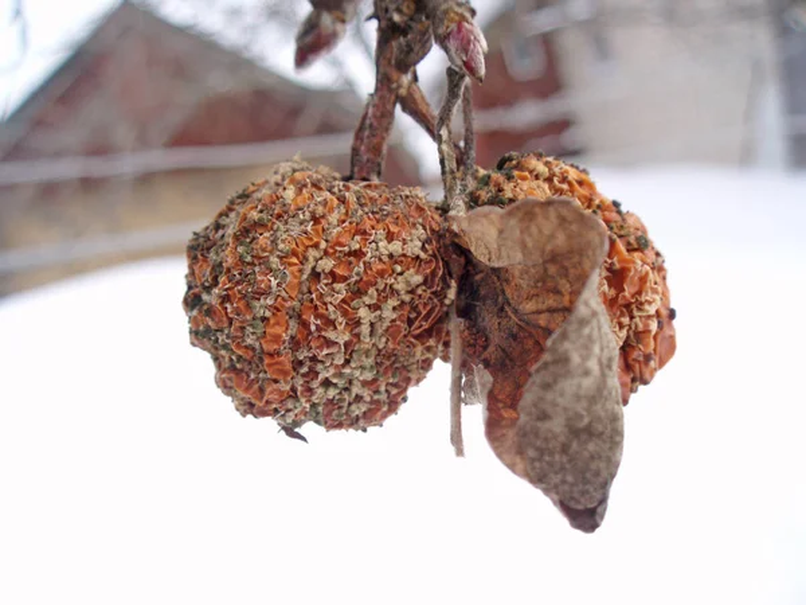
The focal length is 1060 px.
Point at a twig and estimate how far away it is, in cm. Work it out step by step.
Location: (456, 385)
Endpoints: (454, 303), (458, 456)
Apparent size = sqrt((458 - 454)**2 + (456 - 303)**2) = 153 px
Physical size ~ 2.4 cm
Depth = focal length * physical size / apparent size = 1060 * 2.4 / 153 = 16.6 cm
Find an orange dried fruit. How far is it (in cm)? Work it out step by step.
Location: (319, 296)
Endpoints: (190, 315), (448, 280)
Apparent size = sqrt((448 - 190)**2 + (315 - 280)**2) = 260 px
Physical size ~ 4.2 cm
Depth = focal length * physical size / apparent size = 1060 * 4.2 / 260 = 17.1 cm
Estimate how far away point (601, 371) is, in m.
0.139
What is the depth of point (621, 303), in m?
0.167
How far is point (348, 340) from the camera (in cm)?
17.0
